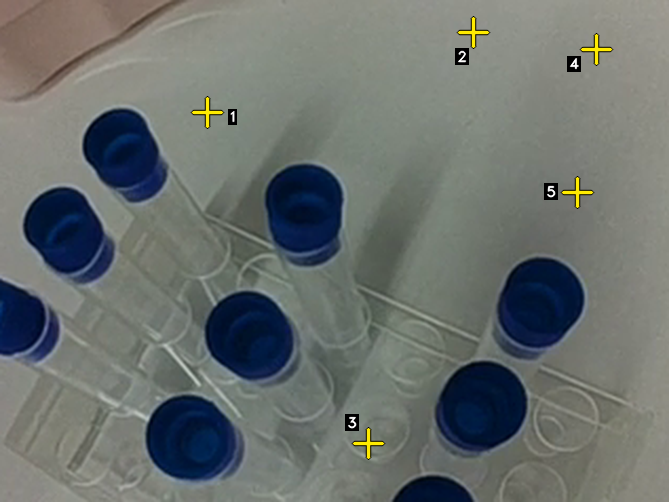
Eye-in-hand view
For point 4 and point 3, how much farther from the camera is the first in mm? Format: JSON {"estimate_mm": 43}
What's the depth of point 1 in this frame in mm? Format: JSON {"estimate_mm": 230}
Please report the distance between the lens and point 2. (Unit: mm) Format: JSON {"estimate_mm": 234}
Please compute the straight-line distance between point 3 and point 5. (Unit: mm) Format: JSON {"estimate_mm": 96}
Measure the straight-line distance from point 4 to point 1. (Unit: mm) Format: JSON {"estimate_mm": 132}
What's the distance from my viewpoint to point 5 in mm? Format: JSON {"estimate_mm": 208}
